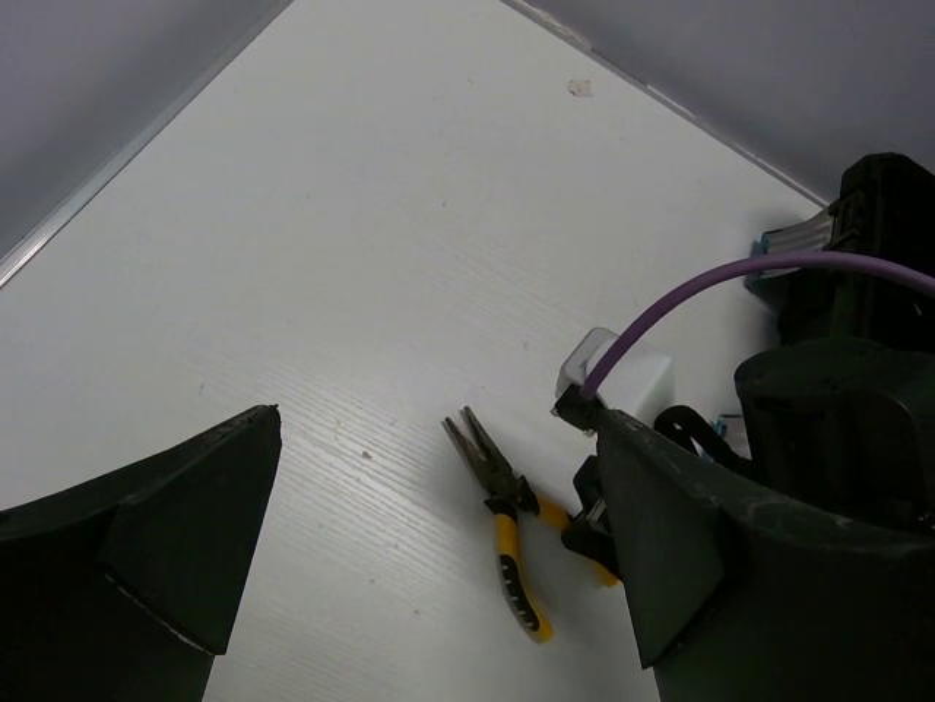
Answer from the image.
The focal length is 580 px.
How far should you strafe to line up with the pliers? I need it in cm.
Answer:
4.3 cm to the right
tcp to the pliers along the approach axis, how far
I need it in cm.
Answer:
roughly 9.7 cm
